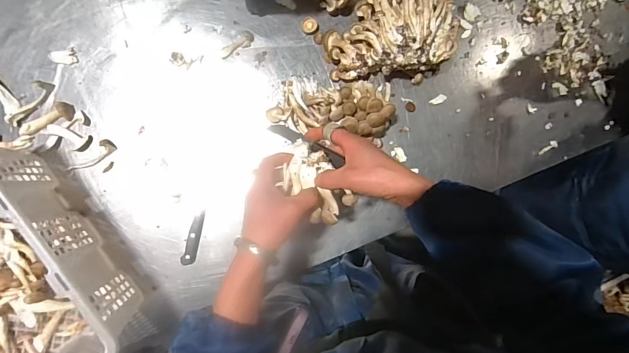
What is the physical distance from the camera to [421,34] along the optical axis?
0.538 m

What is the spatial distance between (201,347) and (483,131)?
57.2cm

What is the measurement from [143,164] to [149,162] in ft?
0.033

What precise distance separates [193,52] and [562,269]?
595 mm

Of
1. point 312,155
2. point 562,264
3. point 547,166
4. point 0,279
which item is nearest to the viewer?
point 562,264

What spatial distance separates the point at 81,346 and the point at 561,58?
37.99 inches

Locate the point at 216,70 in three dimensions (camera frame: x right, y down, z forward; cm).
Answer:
(-16.8, -18.4, 60.9)

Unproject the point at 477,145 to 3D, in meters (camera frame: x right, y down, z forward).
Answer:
(0.301, -0.057, 0.652)

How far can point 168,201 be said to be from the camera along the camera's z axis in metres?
0.609

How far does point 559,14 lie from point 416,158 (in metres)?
0.398

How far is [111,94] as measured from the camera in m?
0.597

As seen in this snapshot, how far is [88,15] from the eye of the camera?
1.962 feet

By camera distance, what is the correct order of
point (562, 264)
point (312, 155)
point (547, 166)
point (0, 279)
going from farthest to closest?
1. point (547, 166)
2. point (0, 279)
3. point (312, 155)
4. point (562, 264)

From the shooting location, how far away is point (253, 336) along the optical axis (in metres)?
0.377

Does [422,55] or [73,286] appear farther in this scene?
[422,55]

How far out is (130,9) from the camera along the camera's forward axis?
0.603 metres

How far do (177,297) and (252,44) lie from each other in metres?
0.453

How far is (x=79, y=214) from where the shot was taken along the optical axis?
0.594m

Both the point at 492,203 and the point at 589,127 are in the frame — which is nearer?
the point at 492,203

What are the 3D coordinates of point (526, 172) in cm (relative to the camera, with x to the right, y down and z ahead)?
(40.4, -0.8, 67.4)

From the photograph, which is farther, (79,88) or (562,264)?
(79,88)

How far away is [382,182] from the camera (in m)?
0.383

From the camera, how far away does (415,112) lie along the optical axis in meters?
0.643
